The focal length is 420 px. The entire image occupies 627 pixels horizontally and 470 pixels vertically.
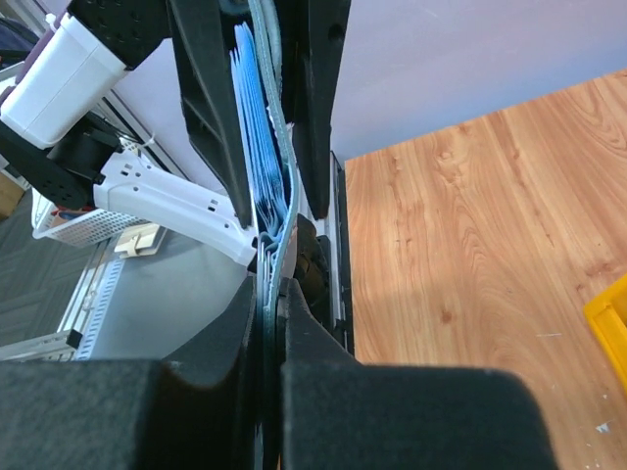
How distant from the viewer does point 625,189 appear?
20.25 inches

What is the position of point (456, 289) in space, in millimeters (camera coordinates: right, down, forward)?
(173, 66, 522)

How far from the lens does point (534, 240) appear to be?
0.520 metres

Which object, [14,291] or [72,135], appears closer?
[72,135]

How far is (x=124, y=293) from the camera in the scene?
79.0cm

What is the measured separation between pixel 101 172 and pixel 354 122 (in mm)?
445

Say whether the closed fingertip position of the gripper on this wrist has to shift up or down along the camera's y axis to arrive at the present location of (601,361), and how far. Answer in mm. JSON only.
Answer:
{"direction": "down", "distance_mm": 102}

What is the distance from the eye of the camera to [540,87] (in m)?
0.690

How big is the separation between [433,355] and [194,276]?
433 mm

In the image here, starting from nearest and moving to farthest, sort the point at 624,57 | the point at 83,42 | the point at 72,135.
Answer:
the point at 83,42 < the point at 72,135 < the point at 624,57

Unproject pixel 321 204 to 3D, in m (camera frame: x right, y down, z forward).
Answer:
(0.004, -0.014, 0.197)

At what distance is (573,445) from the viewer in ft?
1.255

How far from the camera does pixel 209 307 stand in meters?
0.674

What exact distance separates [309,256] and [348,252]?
0.377 ft

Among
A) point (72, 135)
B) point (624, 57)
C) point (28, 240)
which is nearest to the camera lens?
point (72, 135)

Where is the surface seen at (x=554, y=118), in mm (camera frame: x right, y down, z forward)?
(349, -169, 627)

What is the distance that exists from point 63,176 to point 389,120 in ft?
1.714

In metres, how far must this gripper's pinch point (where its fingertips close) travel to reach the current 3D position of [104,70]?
0.270

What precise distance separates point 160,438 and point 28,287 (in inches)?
125.73

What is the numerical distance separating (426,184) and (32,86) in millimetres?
514

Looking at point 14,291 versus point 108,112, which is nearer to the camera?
point 108,112

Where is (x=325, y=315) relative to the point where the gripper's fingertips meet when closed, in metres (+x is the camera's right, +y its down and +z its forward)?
(0.029, 0.088, 0.412)

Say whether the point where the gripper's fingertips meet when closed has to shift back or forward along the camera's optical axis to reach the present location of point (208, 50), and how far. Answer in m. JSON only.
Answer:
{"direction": "forward", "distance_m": 0.024}

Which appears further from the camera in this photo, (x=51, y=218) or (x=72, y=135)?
(x=51, y=218)

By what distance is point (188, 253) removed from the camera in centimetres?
78.5

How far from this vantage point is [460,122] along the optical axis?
2.303ft

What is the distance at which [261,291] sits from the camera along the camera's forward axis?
124 mm
